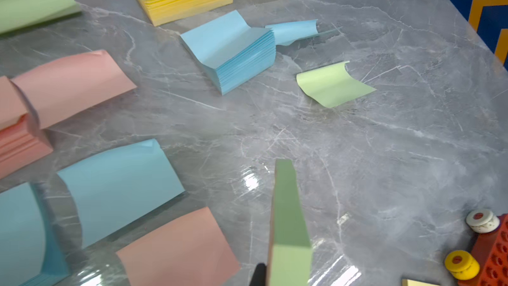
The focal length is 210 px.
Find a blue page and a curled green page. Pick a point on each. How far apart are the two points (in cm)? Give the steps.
Blue page: pixel (122, 182), depth ≈ 18.1 cm
Curled green page: pixel (328, 83), depth ≈ 27.6 cm
Offset across the image ≈ 22.4 cm
Depth offset = 27.6 - 18.1 = 9.5 cm
Distance = sqrt(offset across the image^2 + depth offset^2) = sqrt(22.4^2 + 9.5^2) = 24.3 cm
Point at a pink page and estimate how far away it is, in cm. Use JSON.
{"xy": [179, 262], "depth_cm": 17.9}
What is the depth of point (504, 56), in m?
0.437
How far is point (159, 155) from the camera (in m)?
0.201
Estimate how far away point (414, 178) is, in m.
0.268
